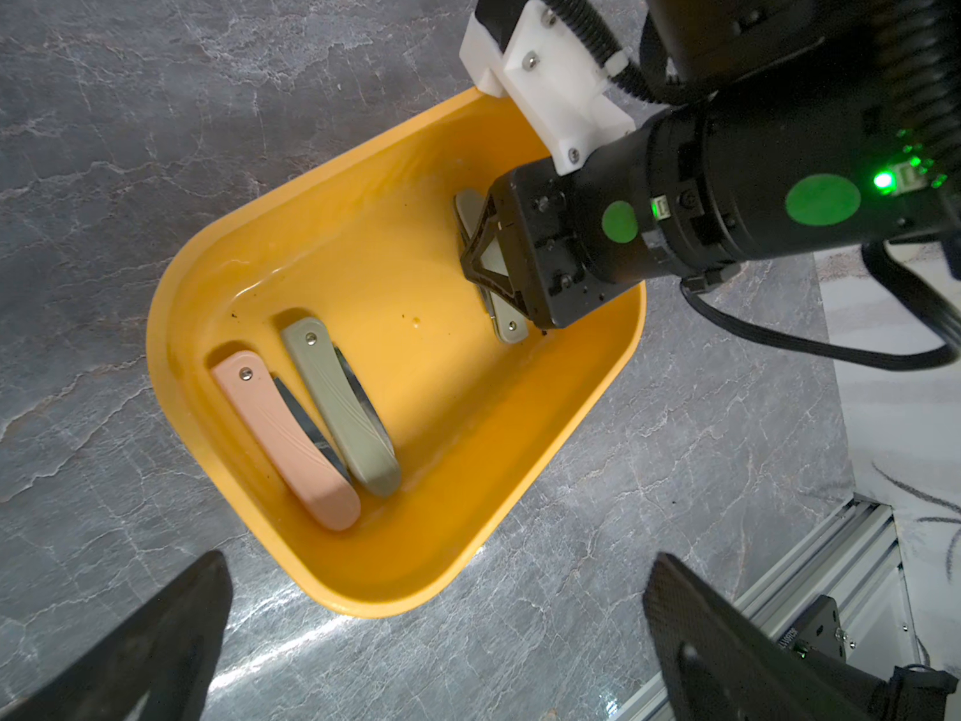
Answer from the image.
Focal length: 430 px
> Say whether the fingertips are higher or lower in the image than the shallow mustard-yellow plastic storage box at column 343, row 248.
lower
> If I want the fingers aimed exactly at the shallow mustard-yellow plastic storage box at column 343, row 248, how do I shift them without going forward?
4.8 cm left; 1.9 cm up
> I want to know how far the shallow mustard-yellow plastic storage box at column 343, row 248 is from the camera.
24.0 cm
